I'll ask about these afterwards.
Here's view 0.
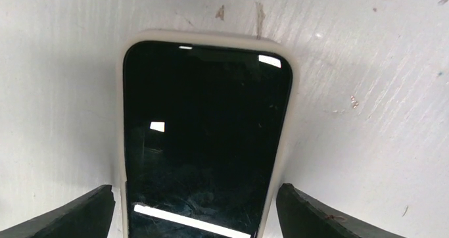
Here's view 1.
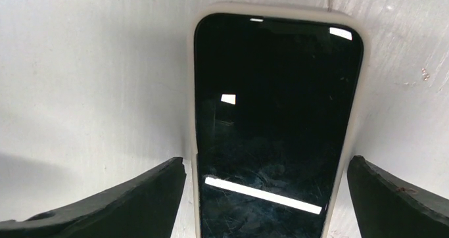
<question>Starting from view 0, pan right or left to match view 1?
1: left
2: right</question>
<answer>1</answer>
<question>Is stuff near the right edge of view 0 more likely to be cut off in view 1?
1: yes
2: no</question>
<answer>1</answer>
